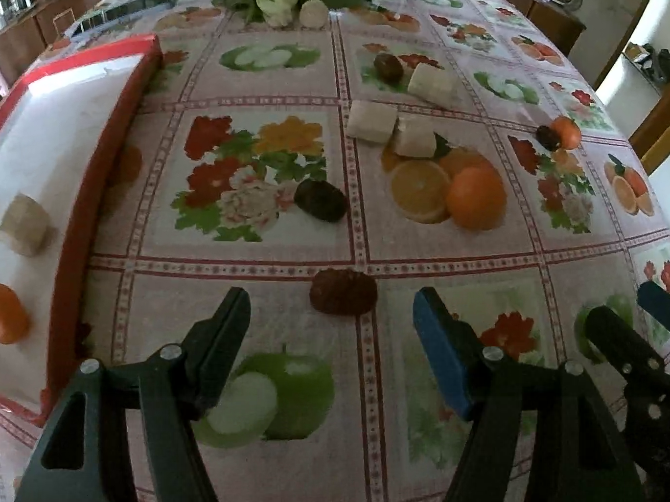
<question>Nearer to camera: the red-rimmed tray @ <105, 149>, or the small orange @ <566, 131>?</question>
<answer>It looks like the red-rimmed tray is nearer.</answer>
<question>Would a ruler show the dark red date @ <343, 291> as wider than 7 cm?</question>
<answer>Nope.</answer>
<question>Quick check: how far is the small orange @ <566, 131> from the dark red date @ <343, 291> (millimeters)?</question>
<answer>Roughly 245 mm.</answer>
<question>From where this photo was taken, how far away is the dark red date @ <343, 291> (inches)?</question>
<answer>Somewhere near 5.0 in.</answer>
